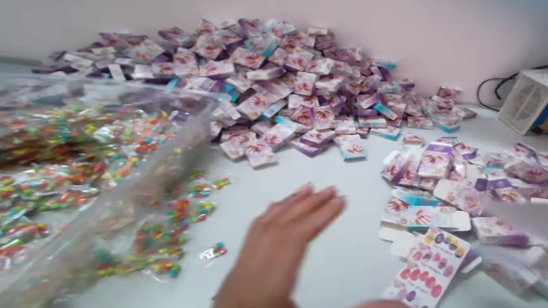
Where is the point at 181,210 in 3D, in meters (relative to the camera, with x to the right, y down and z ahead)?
(-0.111, 0.094, 0.509)

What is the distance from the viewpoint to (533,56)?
1.911ft

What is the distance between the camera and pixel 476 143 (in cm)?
58.5

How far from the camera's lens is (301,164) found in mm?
588

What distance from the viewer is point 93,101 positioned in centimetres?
66.4

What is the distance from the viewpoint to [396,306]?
18.4 cm

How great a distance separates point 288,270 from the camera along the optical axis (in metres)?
0.194

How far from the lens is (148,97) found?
2.141 feet

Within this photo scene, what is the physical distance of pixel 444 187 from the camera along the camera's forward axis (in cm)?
43.3

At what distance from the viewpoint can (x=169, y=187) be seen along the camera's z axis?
1.750 ft

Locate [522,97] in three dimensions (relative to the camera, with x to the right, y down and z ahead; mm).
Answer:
(585, -172, 605)

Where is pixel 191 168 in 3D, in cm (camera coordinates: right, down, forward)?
(-11.5, 2.4, 56.8)
